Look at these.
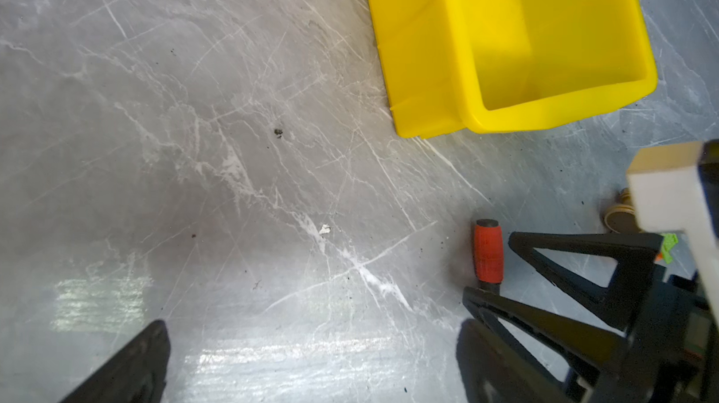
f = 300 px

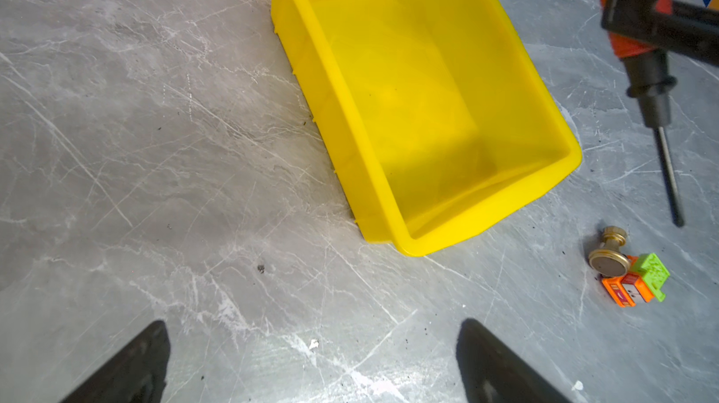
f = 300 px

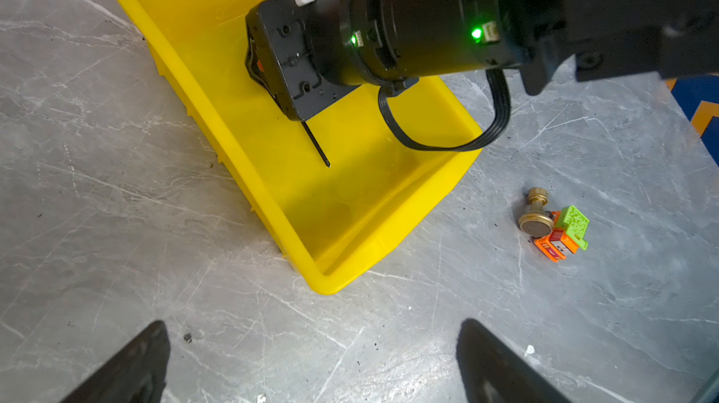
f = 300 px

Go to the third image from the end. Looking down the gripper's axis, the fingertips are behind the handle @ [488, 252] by 11.0 cm.
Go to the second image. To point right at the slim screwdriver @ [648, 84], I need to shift 14.9 cm to the right and 5.9 cm up.
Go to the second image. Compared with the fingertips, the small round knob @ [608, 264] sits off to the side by 28.3 cm to the right.
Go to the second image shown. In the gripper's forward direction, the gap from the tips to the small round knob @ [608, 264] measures 15.3 cm.
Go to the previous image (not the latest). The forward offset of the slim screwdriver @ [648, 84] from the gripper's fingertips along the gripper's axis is 7.1 cm.
